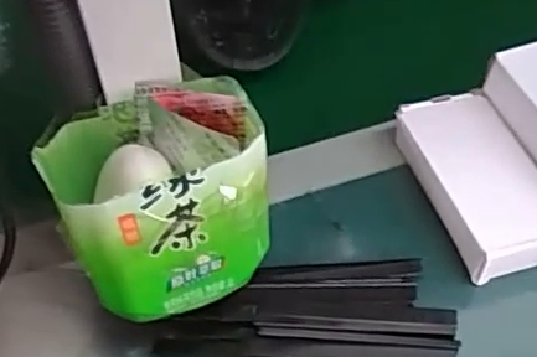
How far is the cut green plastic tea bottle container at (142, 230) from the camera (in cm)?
36.4
